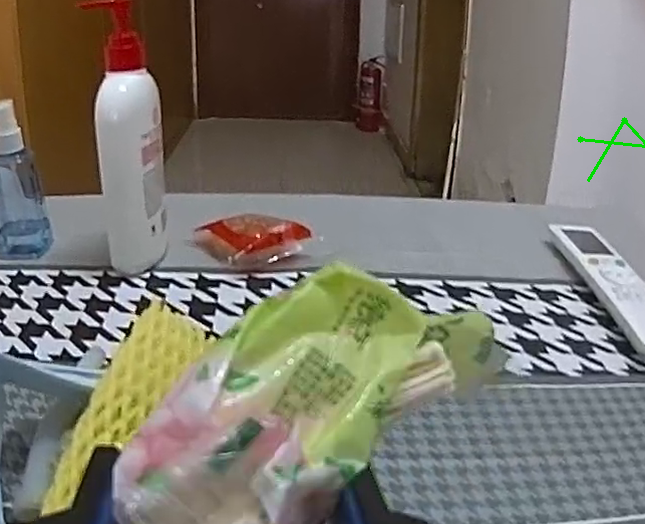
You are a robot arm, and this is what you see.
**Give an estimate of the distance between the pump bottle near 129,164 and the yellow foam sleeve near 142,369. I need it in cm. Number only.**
21

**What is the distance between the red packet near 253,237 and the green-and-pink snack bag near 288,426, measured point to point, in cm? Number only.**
35

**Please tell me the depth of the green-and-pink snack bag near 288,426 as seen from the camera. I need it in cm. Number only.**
11

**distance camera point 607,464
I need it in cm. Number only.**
29

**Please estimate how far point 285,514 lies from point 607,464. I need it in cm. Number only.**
25

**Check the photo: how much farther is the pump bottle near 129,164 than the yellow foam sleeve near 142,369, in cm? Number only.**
16

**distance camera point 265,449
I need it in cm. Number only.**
10

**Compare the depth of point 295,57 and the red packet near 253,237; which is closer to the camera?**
red packet near 253,237

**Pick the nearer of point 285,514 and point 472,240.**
point 285,514

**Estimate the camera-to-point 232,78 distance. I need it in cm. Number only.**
382

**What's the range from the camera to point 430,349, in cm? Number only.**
13

